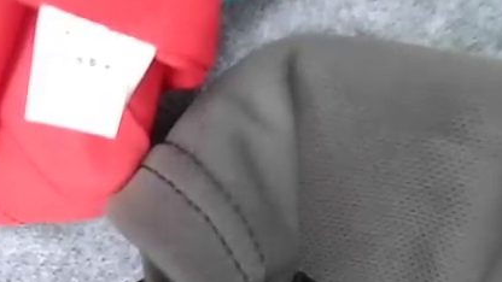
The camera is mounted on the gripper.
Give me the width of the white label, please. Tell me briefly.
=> Looks like 0.016 metres.
